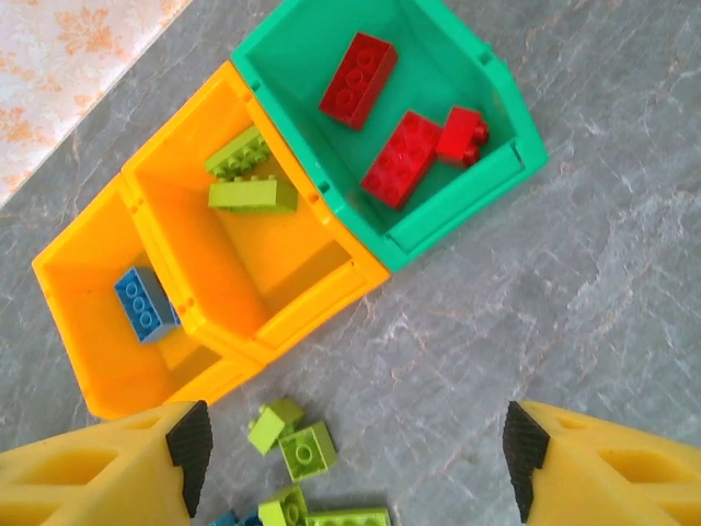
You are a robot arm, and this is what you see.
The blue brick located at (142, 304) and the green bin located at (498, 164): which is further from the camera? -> the blue brick
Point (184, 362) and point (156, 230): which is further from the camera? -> point (184, 362)
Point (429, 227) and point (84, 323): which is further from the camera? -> point (84, 323)
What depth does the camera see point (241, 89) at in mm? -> about 287 millimetres
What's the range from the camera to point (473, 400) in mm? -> about 294 millimetres
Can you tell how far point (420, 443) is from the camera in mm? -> about 305 millimetres
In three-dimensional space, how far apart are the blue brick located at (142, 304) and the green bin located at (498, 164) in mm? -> about 314 millimetres
